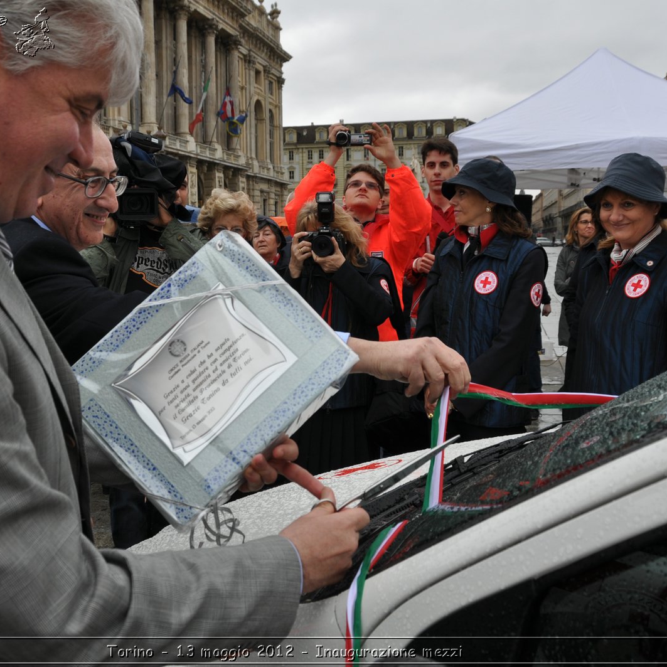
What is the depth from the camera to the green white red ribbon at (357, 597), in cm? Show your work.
Edge pixels: (398, 523), (347, 666)
Physical size across the view ≈ 25.5 cm
Apparent size = √((398 - 347)² + (666 - 523)²) = 152 px
Focal length ≈ 720 px
Distance = focal length × physical size / apparent size = 720 × 25.5 / 152 = 120.8 cm
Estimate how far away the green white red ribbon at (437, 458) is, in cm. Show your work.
Edge pixels: (444, 389), (431, 509)
Physical size across the view ≈ 24.7 cm
Apparent size = √((444 - 431)² + (509 - 389)²) = 121 px
Distance = focal length × physical size / apparent size = 720 × 24.7 / 121 = 147.0 cm
